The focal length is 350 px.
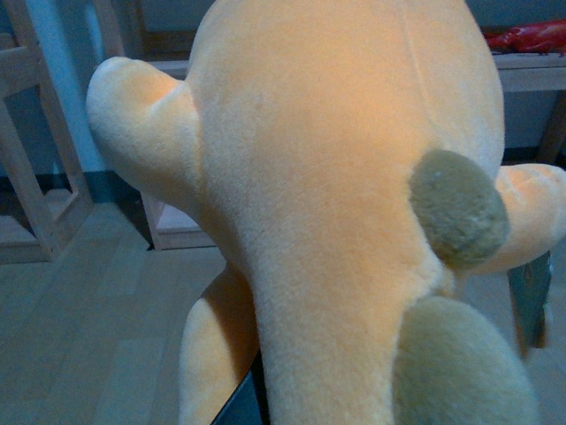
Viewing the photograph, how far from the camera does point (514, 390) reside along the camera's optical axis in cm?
4.9

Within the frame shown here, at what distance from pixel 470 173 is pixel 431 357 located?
0.032 meters

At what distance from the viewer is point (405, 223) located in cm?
6.1

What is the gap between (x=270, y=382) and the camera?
64mm

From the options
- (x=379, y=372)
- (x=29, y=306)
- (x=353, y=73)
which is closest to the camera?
(x=379, y=372)

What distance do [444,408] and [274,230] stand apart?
0.039 meters

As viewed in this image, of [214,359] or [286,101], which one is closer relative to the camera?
[286,101]

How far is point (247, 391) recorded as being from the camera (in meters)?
0.067

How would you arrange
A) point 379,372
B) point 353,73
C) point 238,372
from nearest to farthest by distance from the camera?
1. point 379,372
2. point 353,73
3. point 238,372

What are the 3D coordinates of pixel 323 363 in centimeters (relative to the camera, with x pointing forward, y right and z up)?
(5.8, 0.7, -2.4)

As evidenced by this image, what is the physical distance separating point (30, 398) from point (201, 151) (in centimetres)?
76.4

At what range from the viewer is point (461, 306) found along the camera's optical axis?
6.0cm

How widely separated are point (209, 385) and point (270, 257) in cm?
5.2

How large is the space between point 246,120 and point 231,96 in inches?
0.41

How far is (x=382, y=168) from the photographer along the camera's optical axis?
0.212 ft

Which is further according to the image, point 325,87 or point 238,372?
point 238,372

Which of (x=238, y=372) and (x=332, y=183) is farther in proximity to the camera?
(x=238, y=372)

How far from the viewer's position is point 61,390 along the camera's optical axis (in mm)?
636

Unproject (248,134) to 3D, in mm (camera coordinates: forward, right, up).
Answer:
(79, -8, 18)

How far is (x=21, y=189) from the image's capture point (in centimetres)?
90.0

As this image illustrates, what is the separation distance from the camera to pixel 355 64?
7.7 cm

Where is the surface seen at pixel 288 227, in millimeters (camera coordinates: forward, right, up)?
(66, 1, -2)

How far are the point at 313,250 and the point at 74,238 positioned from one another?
1169 millimetres
